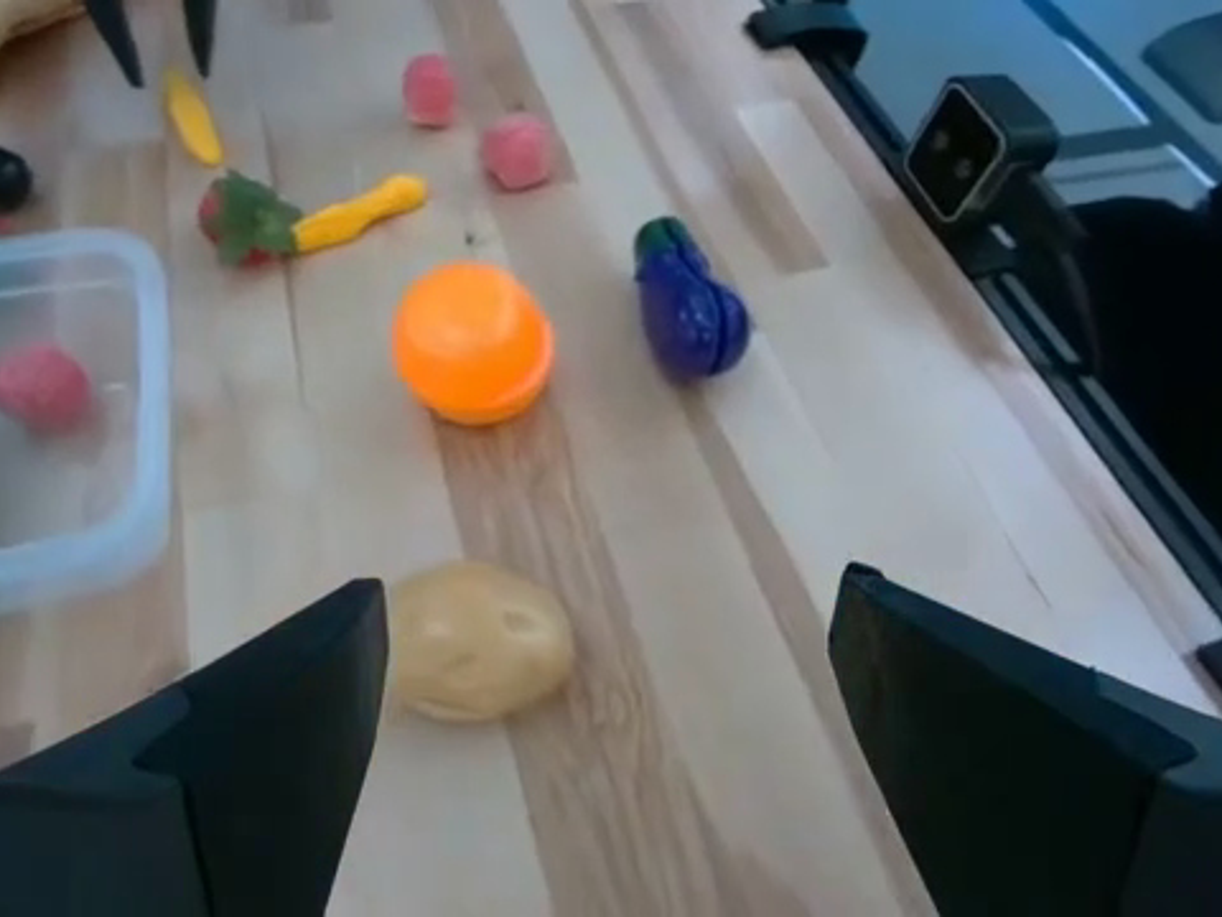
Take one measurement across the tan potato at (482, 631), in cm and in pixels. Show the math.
Real size ~ 4.2 cm
Edge pixels: (482, 564), (482, 719)
Size in pixels = 719 - 564 = 155 px
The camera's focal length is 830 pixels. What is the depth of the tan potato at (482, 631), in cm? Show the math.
Depth = focal length * real size / size in pixels = 830 * 4.2 / 155 = 22.5 cm
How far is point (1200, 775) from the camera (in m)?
0.056
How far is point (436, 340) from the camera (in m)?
0.264
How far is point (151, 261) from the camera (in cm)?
26.3
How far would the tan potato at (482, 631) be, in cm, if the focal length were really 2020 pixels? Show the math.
Depth = focal length * real size / size in pixels = 2020 * 4.2 / 155 = 54.7 cm
